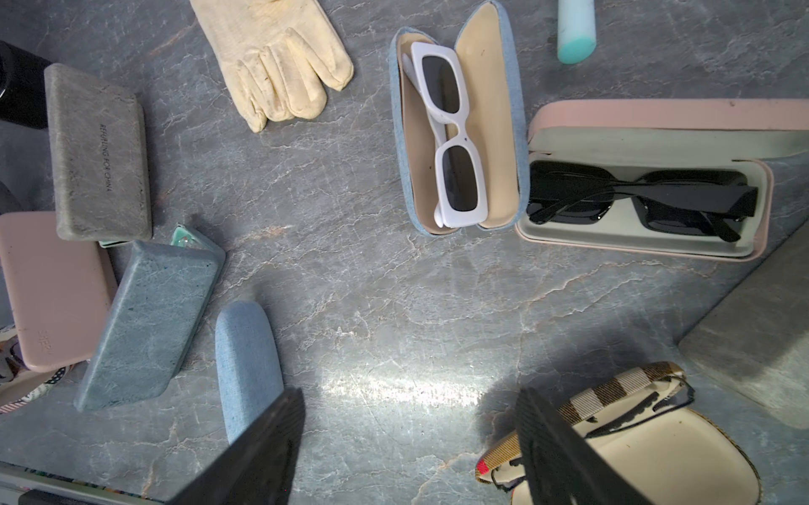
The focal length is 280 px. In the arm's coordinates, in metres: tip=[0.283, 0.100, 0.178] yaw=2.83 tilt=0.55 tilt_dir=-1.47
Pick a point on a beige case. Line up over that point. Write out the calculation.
Beige case: at (633, 137)
Where the gripper would land: (450, 313)
Offset right in the picture: about 0.115 m
Offset up in the picture: about 0.116 m
Picture right, in the arm's axes = (cos(yaw), sin(yaw)) = (cos(2.83), sin(2.83)) = (-0.952, 0.307)
Picture up, in the arm's axes = (-sin(yaw), cos(yaw)) = (-0.307, -0.952)
Move = offset right * picture right + offset up * picture up = 0.115 * (-0.952, 0.307) + 0.116 * (-0.307, -0.952) = (-0.145, -0.075) m
Target = tip + move = (0.283, 0.100) + (-0.145, -0.075) = (0.138, 0.025) m
Length of the move = sqrt((-0.145)^2 + (-0.075)^2) = 0.163 m
Lined up already (within 0.02 m)? 0.163 >= 0.02, so no
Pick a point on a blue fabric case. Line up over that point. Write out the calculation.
Blue fabric case: at (507, 37)
Where the gripper would land: (450, 313)
Offset right in the picture: about 0.044 m
Offset up in the picture: about 0.194 m
Picture right, in the arm's axes = (cos(yaw), sin(yaw)) = (cos(2.83), sin(2.83)) = (-0.952, 0.307)
Picture up, in the arm's axes = (-sin(yaw), cos(yaw)) = (-0.307, -0.952)
Move = offset right * picture right + offset up * picture up = 0.044 * (-0.952, 0.307) + 0.194 * (-0.307, -0.952) = (-0.101, -0.171) m
Target = tip + move = (0.283, 0.100) + (-0.101, -0.171) = (0.182, -0.071) m
Length of the move = sqrt((-0.101)^2 + (-0.171)^2) = 0.199 m
Lined up already (within 0.02 m)? 0.199 >= 0.02, so no
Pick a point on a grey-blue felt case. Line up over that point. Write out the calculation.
Grey-blue felt case: at (170, 277)
Where the gripper would land: (450, 313)
Offset right in the picture: about -0.253 m
Offset up in the picture: about 0.026 m
Picture right, in the arm's axes = (cos(yaw), sin(yaw)) = (cos(2.83), sin(2.83)) = (-0.952, 0.307)
Picture up, in the arm's axes = (-sin(yaw), cos(yaw)) = (-0.307, -0.952)
Move = offset right * picture right + offset up * picture up = -0.253 * (-0.952, 0.307) + 0.026 * (-0.307, -0.952) = (0.233, -0.102) m
Target = tip + move = (0.283, 0.100) + (0.233, -0.102) = (0.516, -0.002) m
Length of the move = sqrt(0.233^2 + (-0.102)^2) = 0.254 m
Lined up already (within 0.02 m)? 0.254 >= 0.02, so no
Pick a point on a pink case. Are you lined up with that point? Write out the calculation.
Pink case: at (74, 306)
Where the gripper would land: (450, 313)
Offset right in the picture: about -0.396 m
Offset up in the picture: about -0.007 m, ignoring height (the point only appears above the landing spot because of the viewpoint)
Picture right, in the arm's axes = (cos(yaw), sin(yaw)) = (cos(2.83), sin(2.83)) = (-0.952, 0.307)
Picture up, in the arm's axes = (-sin(yaw), cos(yaw)) = (-0.307, -0.952)
Move = offset right * picture right + offset up * picture up = -0.396 * (-0.952, 0.307) + (-0.007) * (-0.307, -0.952) = (0.379, -0.115) m
Target = tip + move = (0.283, 0.100) + (0.379, -0.115) = (0.662, -0.015) m
Length of the move = sqrt(0.379^2 + (-0.115)^2) = 0.396 m
Lined up (within 0.02 m)? 0.396 >= 0.02, so no
